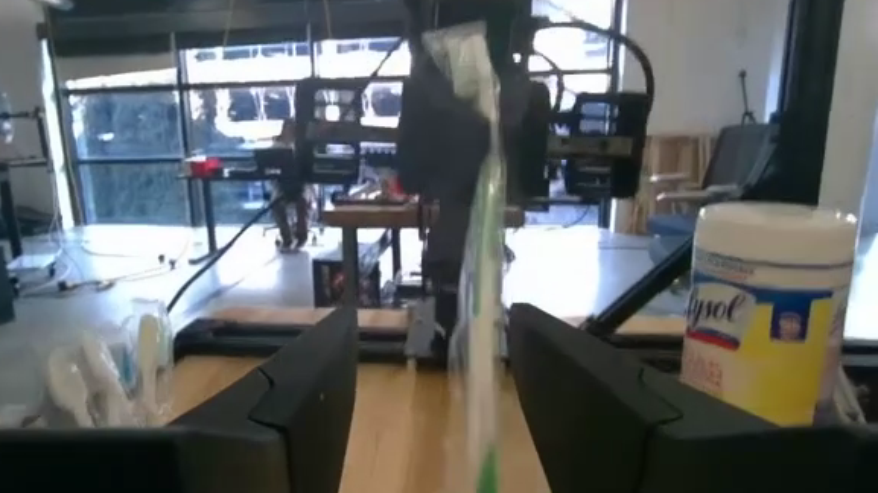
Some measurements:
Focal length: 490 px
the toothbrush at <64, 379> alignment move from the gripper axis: Left: 190 millimeters / down: 111 millimeters.
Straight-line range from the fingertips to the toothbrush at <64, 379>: 253 millimeters.
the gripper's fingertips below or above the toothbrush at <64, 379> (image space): Above.
